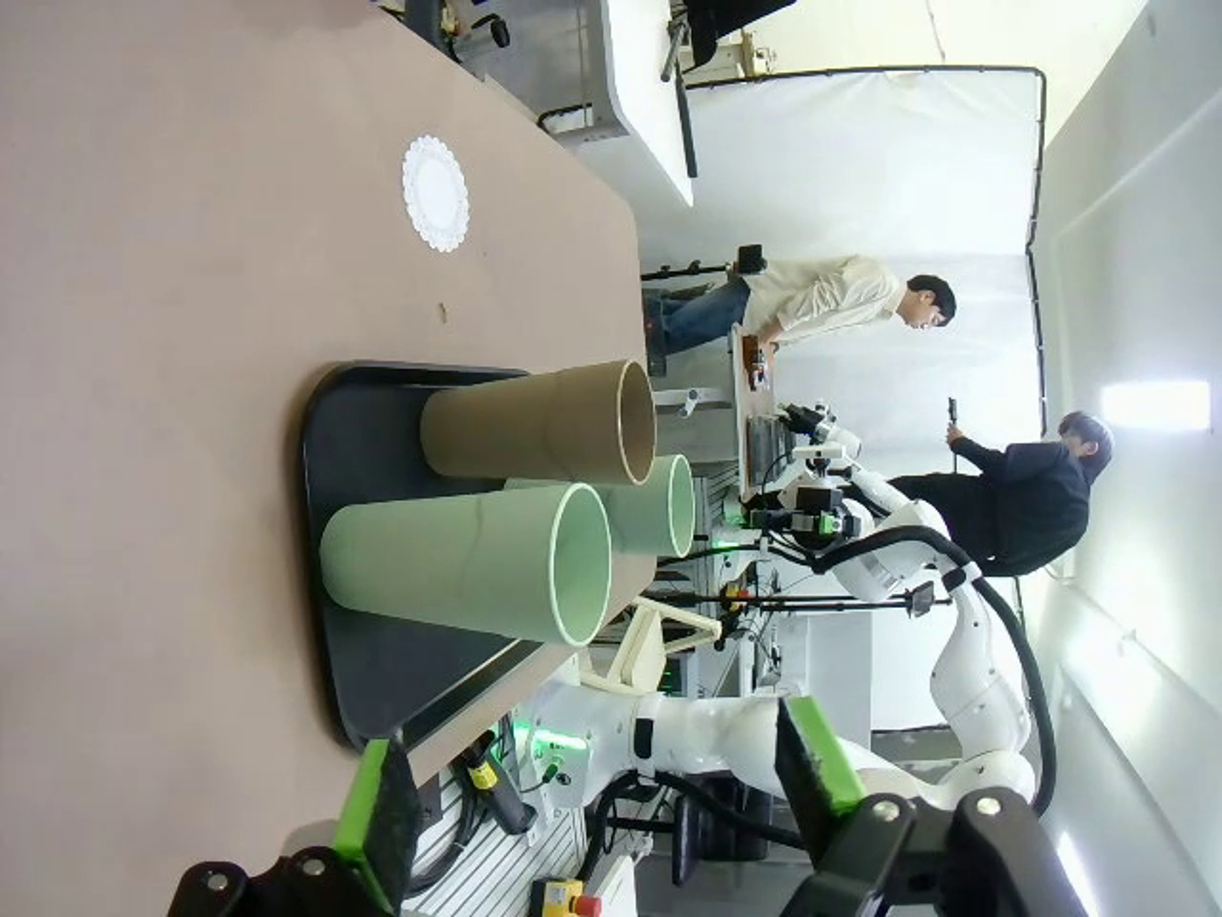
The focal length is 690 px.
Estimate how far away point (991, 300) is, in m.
3.00
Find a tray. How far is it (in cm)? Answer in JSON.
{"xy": [396, 673], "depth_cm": 45.7}
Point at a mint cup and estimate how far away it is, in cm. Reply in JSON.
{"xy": [506, 562], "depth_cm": 31.8}
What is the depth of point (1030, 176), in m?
2.51
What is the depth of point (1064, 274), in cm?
332.2
